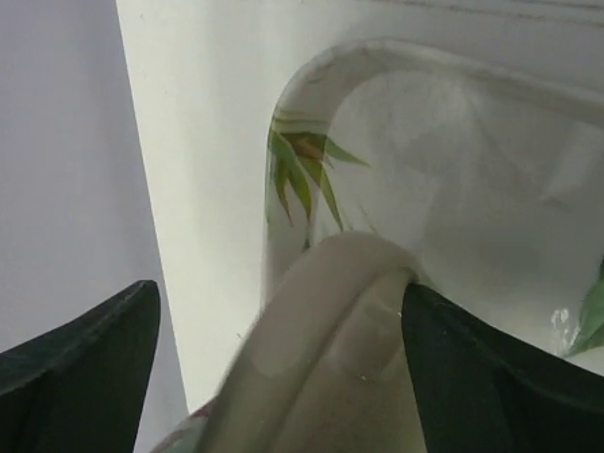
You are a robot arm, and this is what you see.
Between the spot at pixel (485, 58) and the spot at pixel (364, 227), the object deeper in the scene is the spot at pixel (364, 227).
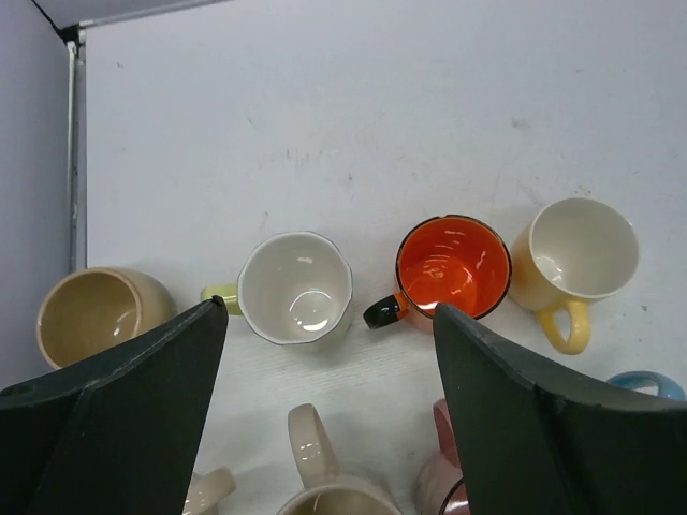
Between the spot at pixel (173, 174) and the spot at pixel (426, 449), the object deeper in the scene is the spot at pixel (173, 174).
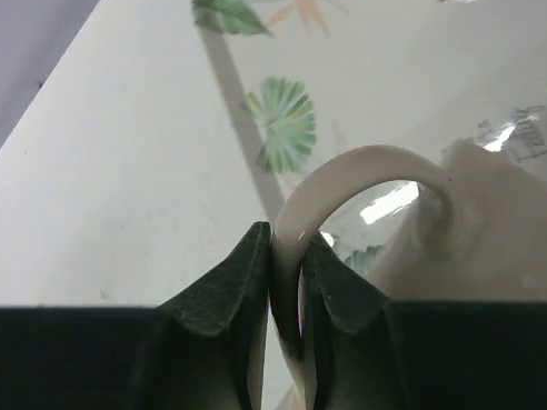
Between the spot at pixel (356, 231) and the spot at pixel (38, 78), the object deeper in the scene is the spot at pixel (38, 78).
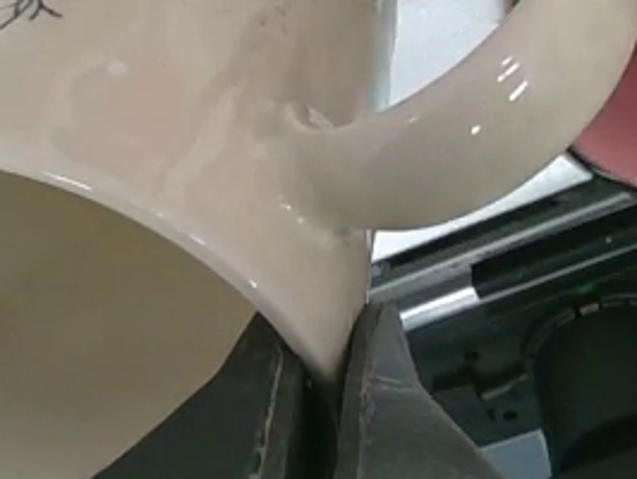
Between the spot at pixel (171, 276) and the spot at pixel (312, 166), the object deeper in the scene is the spot at pixel (171, 276).
